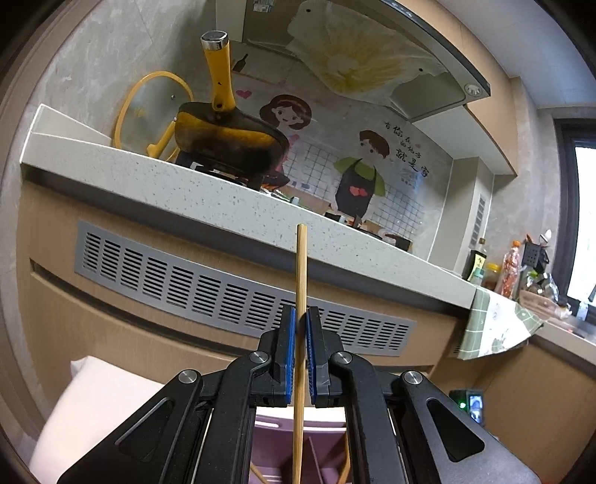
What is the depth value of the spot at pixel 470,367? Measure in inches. 20.3
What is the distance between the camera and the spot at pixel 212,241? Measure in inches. 10.7
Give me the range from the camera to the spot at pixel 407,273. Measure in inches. 12.8
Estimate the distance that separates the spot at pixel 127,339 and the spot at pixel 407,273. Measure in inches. 17.6
